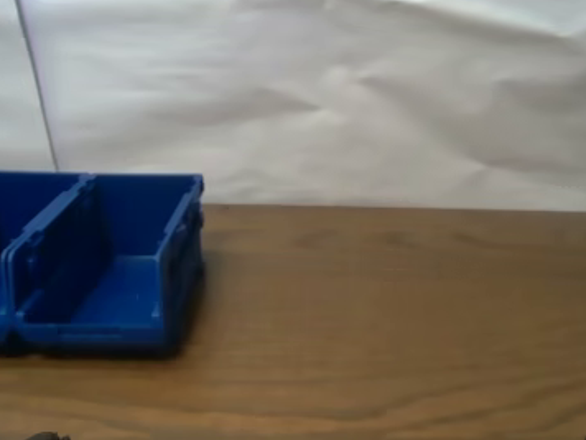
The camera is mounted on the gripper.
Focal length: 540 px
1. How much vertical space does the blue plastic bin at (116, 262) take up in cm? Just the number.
8.2
